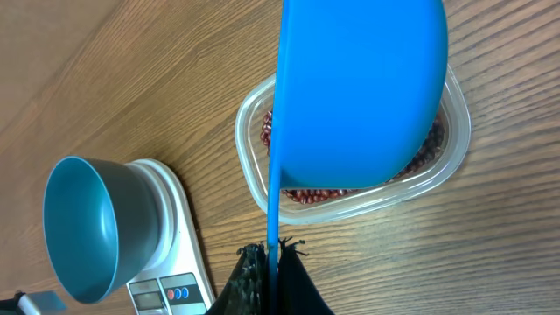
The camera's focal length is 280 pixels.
Q1. If I want the fingers aimed exactly at the scale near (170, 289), how do I shift them without going forward? A rough figure will do.
A1. left by 141mm, down by 237mm

Q2. Horizontal and vertical move so the jaws point at the bright blue plastic scoop? A rough figure will do.
A2. right by 23mm, up by 65mm

Q3. would 20mm of forward travel leave the gripper short of the bright blue plastic scoop
Return a boolean.
A3. false

Q4. Tell me the along-axis distance from the gripper's tips to the scale. A rough figure will do.
A4. 188mm

